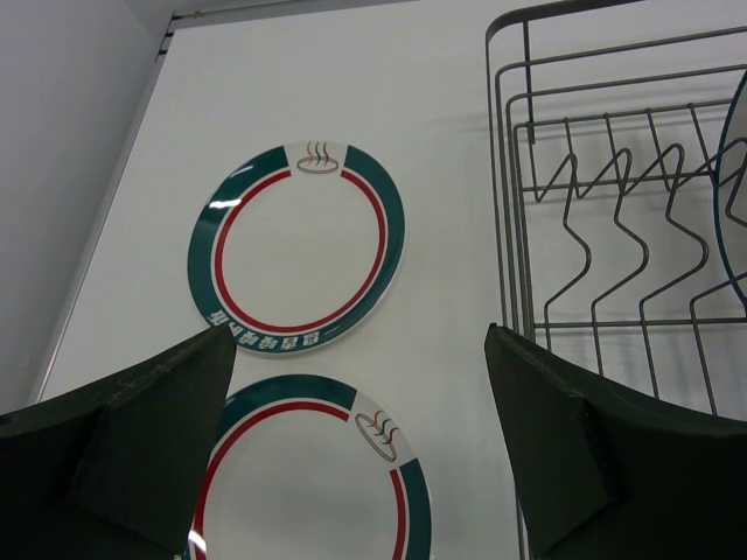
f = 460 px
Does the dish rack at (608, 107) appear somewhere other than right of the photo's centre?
No.
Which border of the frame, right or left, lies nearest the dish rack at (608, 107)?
Right.
